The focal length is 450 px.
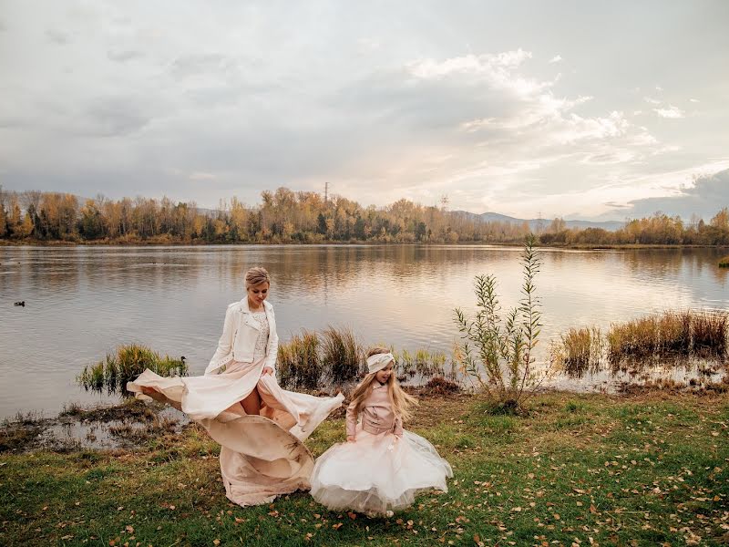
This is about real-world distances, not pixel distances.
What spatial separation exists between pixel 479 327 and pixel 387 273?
3943 centimetres

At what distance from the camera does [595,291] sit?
37141 millimetres

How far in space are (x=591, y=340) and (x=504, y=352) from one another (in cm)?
941

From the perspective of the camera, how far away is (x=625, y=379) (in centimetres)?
1527

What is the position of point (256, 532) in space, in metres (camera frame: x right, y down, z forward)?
(-1.35, 3.26, 5.68)

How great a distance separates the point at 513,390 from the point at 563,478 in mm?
4411

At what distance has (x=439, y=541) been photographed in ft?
17.8

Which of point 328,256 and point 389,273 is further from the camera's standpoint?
point 328,256

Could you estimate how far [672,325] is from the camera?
1934 centimetres

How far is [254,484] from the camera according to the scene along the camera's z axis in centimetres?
658

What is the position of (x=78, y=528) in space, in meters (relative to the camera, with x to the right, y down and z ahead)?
(-3.73, 3.33, 5.96)

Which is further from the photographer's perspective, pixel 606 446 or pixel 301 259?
pixel 301 259

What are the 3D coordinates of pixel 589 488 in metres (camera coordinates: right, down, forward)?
(3.31, 3.17, 6.57)

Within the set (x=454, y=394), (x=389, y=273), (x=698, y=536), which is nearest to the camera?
(x=698, y=536)

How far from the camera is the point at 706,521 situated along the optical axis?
17.6 feet

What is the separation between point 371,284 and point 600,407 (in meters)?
31.0

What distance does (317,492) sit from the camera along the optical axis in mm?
5539

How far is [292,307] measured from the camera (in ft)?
98.5

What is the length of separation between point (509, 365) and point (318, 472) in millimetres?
7694

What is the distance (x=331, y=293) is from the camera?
3637 cm

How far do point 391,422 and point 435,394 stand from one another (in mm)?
8159

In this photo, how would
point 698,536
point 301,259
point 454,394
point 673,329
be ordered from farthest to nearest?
point 301,259
point 673,329
point 454,394
point 698,536

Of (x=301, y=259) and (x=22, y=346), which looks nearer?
(x=22, y=346)
